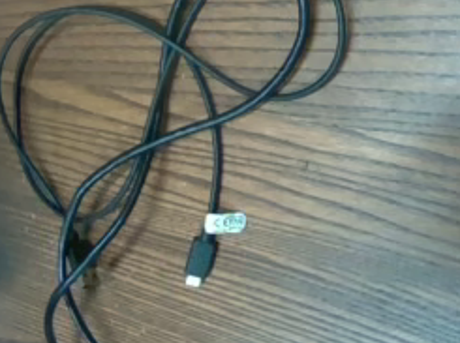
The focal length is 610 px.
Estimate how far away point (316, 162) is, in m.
0.289
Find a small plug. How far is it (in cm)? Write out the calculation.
Pixel: (203, 252)
Edge pixels: (194, 285), (207, 234)
Size in pixels = √((207 - 194)² + (285 - 234)²) = 53 px
Actual size ≈ 2.8 cm
Distance from the camera = focal length × actual size / size in pixels = 610 × 2.8 / 53 = 32.2 cm
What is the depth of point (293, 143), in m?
0.292
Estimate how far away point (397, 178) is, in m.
0.273
